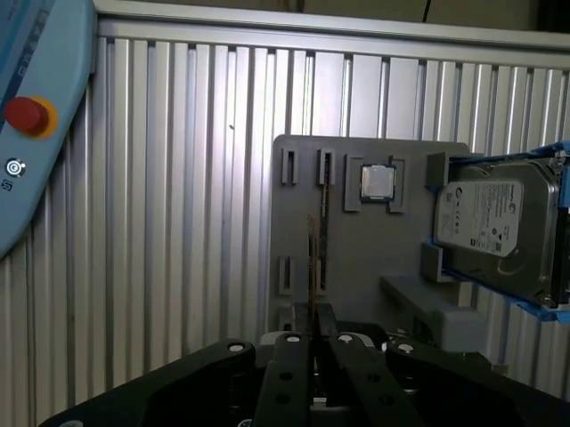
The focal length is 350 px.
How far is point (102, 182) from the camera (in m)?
0.354
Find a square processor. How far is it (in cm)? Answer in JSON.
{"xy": [377, 177], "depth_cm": 35.1}
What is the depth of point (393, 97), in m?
0.364
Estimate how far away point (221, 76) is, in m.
0.353
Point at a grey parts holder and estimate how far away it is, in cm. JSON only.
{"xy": [377, 239], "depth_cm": 36.8}
